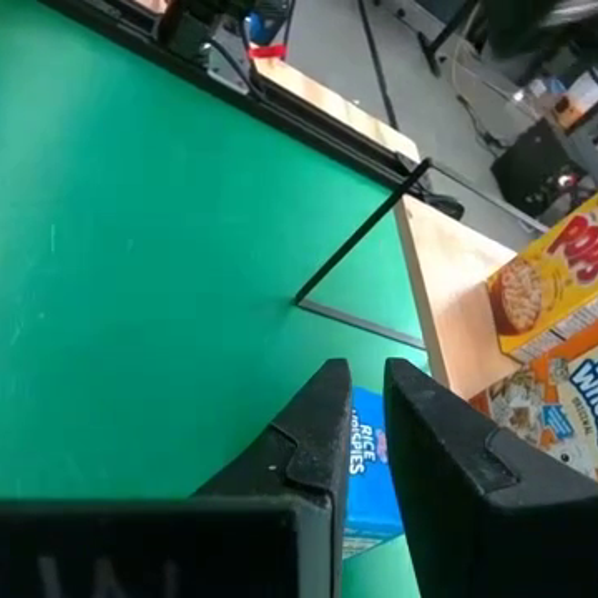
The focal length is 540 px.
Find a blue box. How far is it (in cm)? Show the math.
Location: (369, 482)
Opposite edges: (373, 391), (373, 545)
Apparent size = 545 - 391 = 154 px
Actual size ≈ 7.6 cm
Distance from the camera = focal length × actual size / apparent size = 540 × 7.6 / 154 = 26.6 cm
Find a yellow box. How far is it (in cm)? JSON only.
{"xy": [595, 258], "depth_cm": 32.3}
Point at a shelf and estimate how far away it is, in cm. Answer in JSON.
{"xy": [452, 333], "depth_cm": 33.1}
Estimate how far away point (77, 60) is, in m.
0.505
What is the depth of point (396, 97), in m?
3.429
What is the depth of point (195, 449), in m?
0.350
